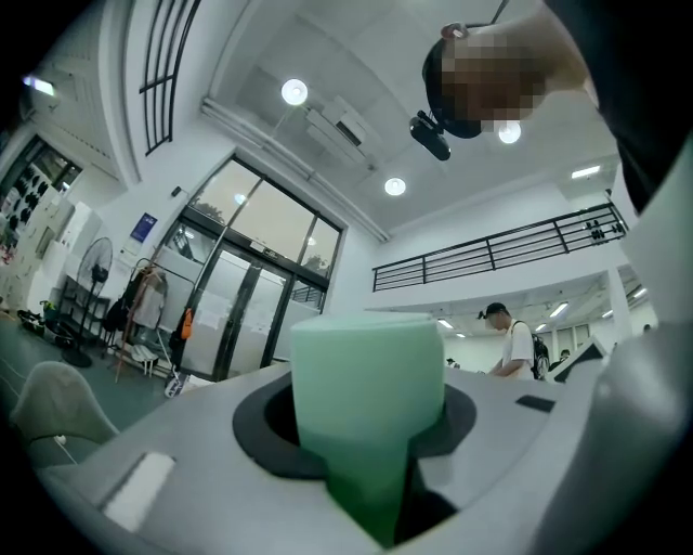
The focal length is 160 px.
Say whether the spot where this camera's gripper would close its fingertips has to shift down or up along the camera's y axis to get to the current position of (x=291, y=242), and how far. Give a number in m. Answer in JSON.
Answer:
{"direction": "up", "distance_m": 0.809}

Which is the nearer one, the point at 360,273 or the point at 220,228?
the point at 220,228

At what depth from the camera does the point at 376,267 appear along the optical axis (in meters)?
4.737

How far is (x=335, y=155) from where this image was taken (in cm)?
322.1

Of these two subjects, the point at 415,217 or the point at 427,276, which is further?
the point at 415,217

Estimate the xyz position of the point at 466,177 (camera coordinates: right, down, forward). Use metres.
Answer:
(3.017, -2.553, 3.316)

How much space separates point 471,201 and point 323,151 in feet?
12.942

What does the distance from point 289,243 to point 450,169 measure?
4369 millimetres

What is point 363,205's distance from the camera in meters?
4.731

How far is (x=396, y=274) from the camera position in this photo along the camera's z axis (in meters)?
4.097

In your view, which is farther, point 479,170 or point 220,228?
point 479,170

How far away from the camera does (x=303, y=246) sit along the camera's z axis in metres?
3.678

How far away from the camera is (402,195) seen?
446.2 cm

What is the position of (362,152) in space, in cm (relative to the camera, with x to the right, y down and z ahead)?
(29.5, -274.5, 312.3)

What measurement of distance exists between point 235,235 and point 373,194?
383.2 cm

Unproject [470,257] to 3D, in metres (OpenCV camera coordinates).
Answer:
(2.449, -0.380, 2.860)

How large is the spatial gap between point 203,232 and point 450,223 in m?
5.211

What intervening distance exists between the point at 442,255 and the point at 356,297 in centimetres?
225.7

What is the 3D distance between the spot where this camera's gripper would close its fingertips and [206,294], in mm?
3122

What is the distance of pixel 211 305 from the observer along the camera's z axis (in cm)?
220.2

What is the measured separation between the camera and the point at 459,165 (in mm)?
3138

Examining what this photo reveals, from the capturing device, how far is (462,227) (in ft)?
10.637

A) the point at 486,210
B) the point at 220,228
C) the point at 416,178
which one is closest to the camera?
the point at 220,228

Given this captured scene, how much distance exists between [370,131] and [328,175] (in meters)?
1.706

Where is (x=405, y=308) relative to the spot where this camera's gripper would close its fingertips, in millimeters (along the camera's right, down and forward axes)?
(1277, 676, 3466)

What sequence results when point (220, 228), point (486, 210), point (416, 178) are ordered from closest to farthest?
point (220, 228)
point (486, 210)
point (416, 178)

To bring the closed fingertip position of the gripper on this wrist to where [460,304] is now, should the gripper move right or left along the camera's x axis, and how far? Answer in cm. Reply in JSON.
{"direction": "right", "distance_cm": 219.6}
